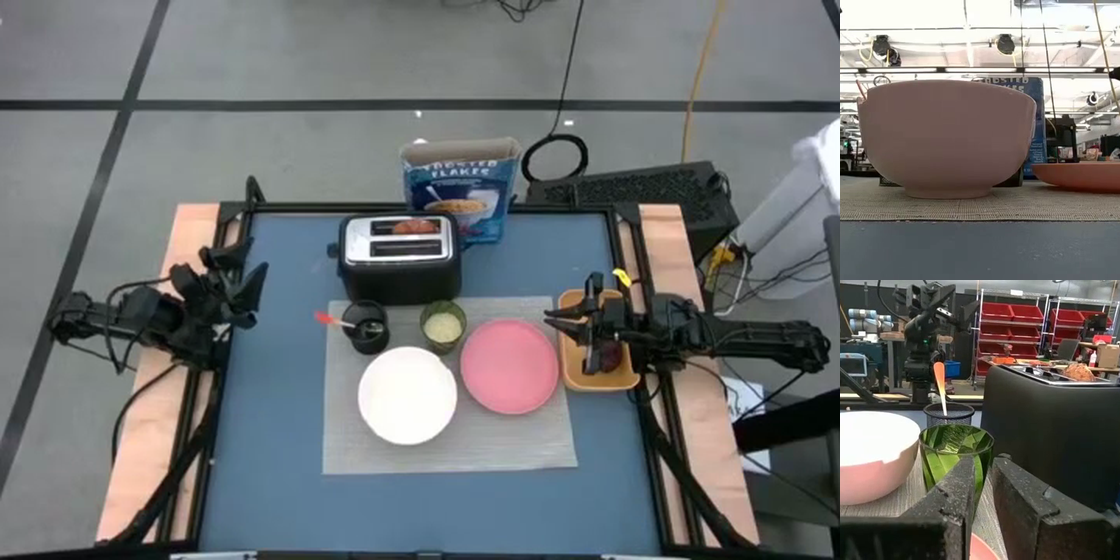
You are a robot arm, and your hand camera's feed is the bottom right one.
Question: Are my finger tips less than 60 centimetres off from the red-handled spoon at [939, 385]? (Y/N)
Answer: Y

